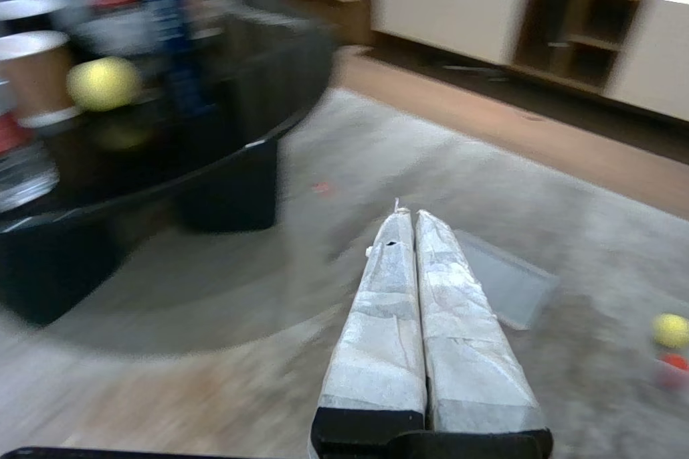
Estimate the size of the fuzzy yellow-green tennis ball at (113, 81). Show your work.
True size ≈ 9.6 cm
Edges: (69, 93), (139, 75)
Apparent size = √((139 - 69)² + (93 - 75)²) = 72 px
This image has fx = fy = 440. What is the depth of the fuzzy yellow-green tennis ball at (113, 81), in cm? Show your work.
Distance = focal length × true size / apparent size = 440 × 9.6 / 72 = 58.7 cm
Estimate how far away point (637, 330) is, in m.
0.902
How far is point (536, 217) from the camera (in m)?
1.150
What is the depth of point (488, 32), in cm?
157.3
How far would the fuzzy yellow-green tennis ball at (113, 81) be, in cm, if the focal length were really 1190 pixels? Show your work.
Distance = focal length × true size / apparent size = 1190 × 9.6 / 72 = 158.7 cm
